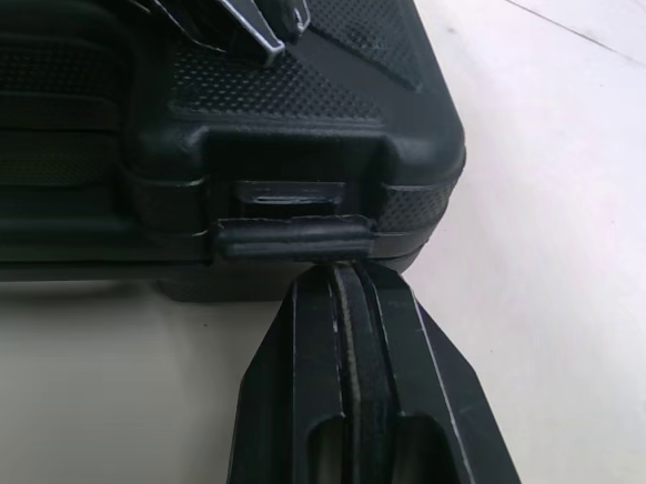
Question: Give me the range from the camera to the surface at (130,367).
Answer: 97 millimetres.

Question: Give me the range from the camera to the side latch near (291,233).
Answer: 77 millimetres.

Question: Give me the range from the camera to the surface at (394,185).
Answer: 79 millimetres.

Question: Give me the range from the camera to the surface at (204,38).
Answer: 77 millimetres.

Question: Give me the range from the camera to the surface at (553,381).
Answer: 118 millimetres.

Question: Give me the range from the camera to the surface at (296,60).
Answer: 80 millimetres.

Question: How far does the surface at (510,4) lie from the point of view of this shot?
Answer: 237 millimetres.

